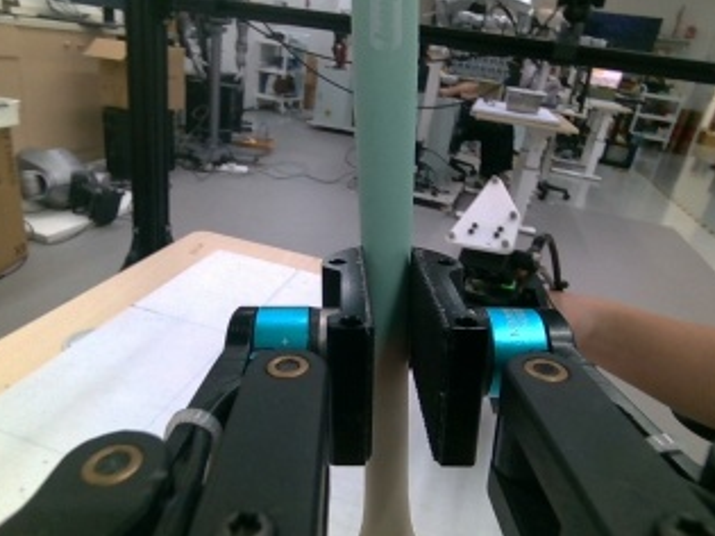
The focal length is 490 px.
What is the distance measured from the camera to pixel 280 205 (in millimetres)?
2875

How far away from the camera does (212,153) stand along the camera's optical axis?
11.591 ft

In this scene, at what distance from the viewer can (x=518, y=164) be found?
3.376 m

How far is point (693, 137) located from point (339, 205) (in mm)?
4535

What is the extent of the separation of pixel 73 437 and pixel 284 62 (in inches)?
207.95

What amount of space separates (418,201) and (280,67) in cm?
278.9

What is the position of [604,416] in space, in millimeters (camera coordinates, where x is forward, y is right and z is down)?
(61, 30, 18)

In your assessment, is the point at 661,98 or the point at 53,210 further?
the point at 661,98

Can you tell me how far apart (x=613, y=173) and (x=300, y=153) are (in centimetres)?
338.5

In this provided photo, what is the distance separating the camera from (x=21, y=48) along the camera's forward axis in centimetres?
247.6

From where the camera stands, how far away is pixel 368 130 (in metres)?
0.094

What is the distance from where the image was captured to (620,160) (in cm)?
549.0

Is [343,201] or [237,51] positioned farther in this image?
[237,51]

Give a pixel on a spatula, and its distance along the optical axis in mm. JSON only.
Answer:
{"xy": [387, 166], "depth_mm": 95}

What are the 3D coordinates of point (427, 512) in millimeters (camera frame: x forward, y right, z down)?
(365, 52, 180)

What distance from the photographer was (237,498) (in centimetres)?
4.8

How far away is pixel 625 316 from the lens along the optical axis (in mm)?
454

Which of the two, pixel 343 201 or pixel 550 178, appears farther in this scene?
pixel 550 178
